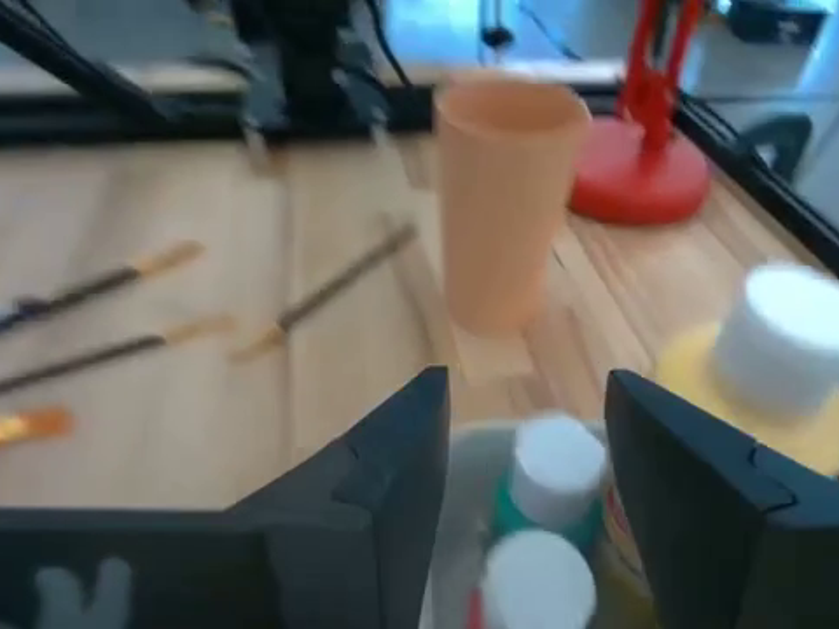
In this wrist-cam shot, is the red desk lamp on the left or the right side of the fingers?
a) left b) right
b)
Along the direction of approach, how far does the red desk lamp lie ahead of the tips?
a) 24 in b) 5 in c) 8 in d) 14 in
d)
